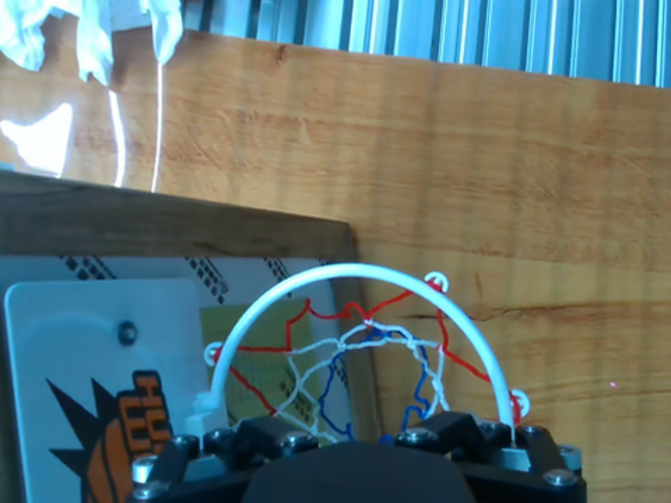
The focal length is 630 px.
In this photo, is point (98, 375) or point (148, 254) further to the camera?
point (148, 254)

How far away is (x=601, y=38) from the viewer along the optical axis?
55.7 centimetres

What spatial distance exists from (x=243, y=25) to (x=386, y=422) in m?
0.36

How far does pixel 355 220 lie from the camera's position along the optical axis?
1.742 ft

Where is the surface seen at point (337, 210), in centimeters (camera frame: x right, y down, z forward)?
(0.2, -3.5, 53.1)

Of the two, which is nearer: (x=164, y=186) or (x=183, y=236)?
(x=183, y=236)

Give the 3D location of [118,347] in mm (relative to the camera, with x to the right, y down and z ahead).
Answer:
(-91, 40, 271)

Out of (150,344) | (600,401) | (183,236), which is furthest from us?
(600,401)

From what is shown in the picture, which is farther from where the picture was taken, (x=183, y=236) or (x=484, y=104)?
(x=484, y=104)

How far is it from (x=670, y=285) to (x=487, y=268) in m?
0.16

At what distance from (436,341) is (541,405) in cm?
10.3

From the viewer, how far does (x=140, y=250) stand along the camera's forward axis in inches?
11.79

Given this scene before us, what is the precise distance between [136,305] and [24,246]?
59 mm

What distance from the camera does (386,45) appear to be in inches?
21.62

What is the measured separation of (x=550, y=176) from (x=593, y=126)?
2.39 inches

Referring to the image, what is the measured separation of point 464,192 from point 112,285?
338 millimetres

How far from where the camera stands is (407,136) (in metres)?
0.54

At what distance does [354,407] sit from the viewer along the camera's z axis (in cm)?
48.5

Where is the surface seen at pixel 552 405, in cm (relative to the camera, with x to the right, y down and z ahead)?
(18.1, 12.9, 52.1)

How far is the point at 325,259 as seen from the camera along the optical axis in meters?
0.48

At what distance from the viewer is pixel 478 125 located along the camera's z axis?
54.2 centimetres

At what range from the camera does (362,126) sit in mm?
539

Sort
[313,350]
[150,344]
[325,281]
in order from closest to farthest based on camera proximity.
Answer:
1. [150,344]
2. [313,350]
3. [325,281]
